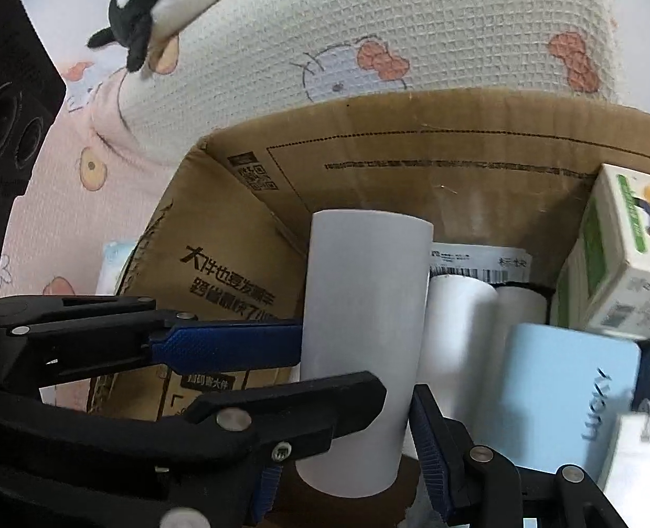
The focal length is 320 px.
Operator: If you measured straight from point (90,205) to point (353,379) with a ruler, what would you get? Round it.
Robot: Between point (90,205) and point (353,379), the distance is 0.37 m.
Operator: How far from point (112,144) is point (290,410)? Round it.
Robot: The distance separating point (290,410) and point (112,144) is roughly 0.35 m.
Operator: Would you say point (529,58) lies more than 0.3 m from where the camera is? True or false?
Robot: False
Operator: depth from camera for point (112,144)
Round it.
Robot: Measured from the camera, point (112,144) is 0.28 m away.
Operator: Tell me the distance between the camera and point (290,410). Round it.
Robot: The camera sees point (290,410) at a depth of 0.07 m.
Operator: Guess how far point (90,205) is from the lens. Round it.
Robot: From the lens, point (90,205) is about 0.30 m away.
Operator: Find the depth of point (353,379). Round it.
Robot: Point (353,379) appears at a camera distance of 0.09 m.
Operator: Tell me the distance between the camera and point (202,127). Round it.
Robot: Relative to the camera, point (202,127) sits at a depth of 0.31 m.
